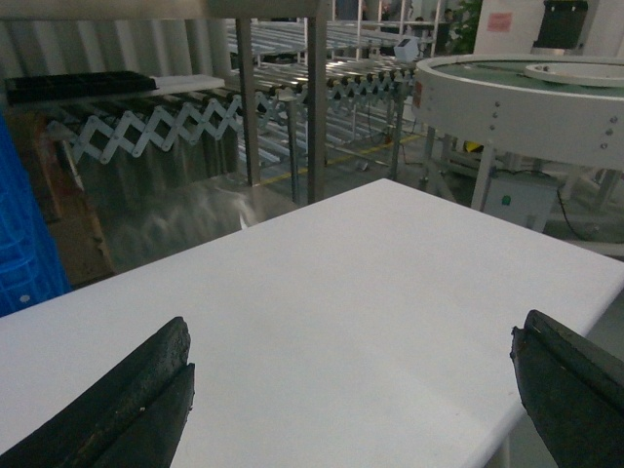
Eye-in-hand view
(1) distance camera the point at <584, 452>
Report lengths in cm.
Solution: 7.8
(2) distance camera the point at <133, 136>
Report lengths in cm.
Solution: 122.2
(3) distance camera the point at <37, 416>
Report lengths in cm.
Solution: 37.7
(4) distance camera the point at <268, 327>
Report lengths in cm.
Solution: 48.8
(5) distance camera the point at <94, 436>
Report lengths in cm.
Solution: 6.8
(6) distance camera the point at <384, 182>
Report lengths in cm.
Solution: 89.9
